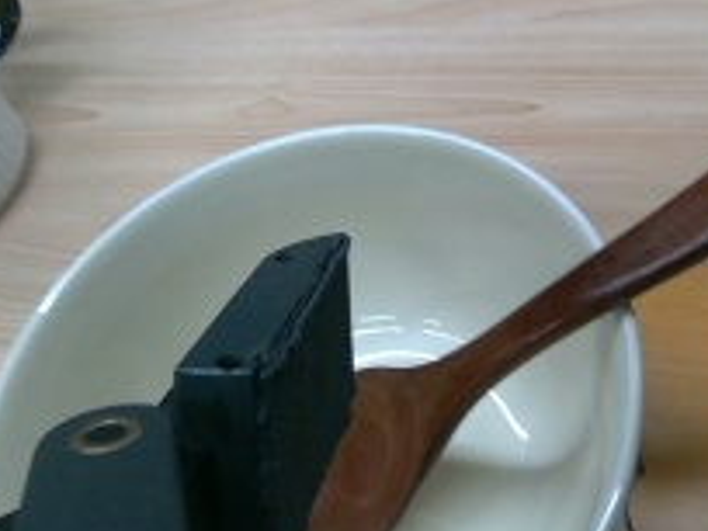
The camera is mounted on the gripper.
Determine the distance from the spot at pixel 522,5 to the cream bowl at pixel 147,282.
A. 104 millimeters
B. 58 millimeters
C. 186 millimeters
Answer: C. 186 millimeters
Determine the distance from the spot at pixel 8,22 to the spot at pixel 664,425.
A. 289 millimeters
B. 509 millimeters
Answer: A. 289 millimeters
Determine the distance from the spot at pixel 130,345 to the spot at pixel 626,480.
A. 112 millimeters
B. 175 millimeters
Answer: A. 112 millimeters
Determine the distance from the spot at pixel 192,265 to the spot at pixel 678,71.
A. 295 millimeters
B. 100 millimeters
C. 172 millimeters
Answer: C. 172 millimeters
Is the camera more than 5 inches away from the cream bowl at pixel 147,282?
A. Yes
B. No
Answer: A. Yes
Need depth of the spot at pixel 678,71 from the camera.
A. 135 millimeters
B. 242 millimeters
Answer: B. 242 millimeters
